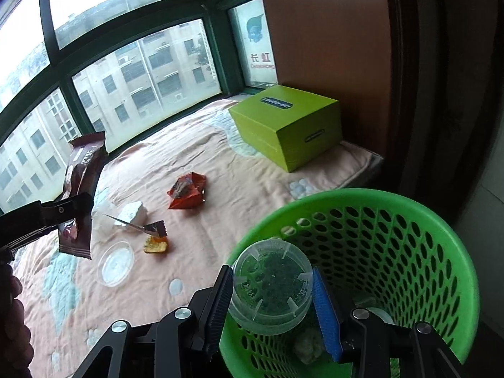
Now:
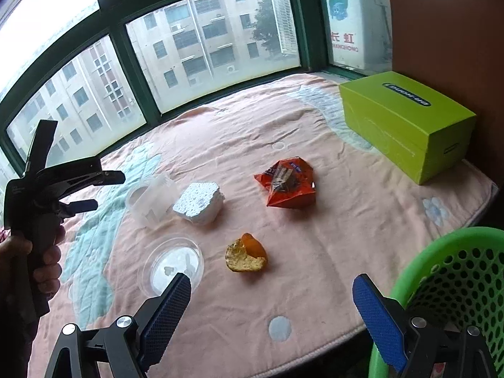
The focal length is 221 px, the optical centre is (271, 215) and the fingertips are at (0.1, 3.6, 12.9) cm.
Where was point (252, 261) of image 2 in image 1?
[159, 246]
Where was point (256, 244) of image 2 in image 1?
[160, 235]
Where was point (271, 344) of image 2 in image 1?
[170, 298]
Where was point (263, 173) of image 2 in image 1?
[171, 188]
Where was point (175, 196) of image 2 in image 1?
[117, 216]
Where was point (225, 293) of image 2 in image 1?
[145, 271]
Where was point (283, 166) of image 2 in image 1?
[181, 181]
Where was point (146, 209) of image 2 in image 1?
[97, 226]
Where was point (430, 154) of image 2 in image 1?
[287, 146]
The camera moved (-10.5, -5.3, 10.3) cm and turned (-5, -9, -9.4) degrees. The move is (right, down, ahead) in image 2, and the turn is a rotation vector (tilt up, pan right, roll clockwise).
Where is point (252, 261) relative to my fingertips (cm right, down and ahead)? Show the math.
In image 1: (159, 246)
Lens distortion: too large to triangulate
Estimated depth ≈ 22.7 cm
Right of the camera = (x - centre x) * depth / focal length = (252 - 271) * 22.7 / 221 = -2.0 cm
Down from the camera = (y - centre y) * depth / focal length = (261 - 215) * 22.7 / 221 = 4.7 cm
From the fingertips = (right, down, depth) - fingertips = (-2.0, 4.7, 22.7) - (0.1, 3.6, 12.9) = (-2.1, 1.1, 9.8) cm
If I closed now, would that point be between the fingertips? no
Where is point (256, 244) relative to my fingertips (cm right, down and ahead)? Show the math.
In image 1: (160, 235)
Lens distortion: too large to triangulate
Estimated depth ≈ 23.0 cm
Right of the camera = (x - centre x) * depth / focal length = (256 - 271) * 23.0 / 221 = -1.6 cm
Down from the camera = (y - centre y) * depth / focal length = (244 - 215) * 23.0 / 221 = 3.0 cm
From the fingertips = (right, down, depth) - fingertips = (-1.6, 3.0, 23.0) - (0.1, 3.6, 12.9) = (-1.7, -0.6, 10.1) cm
If I closed now, would that point be between the fingertips? no
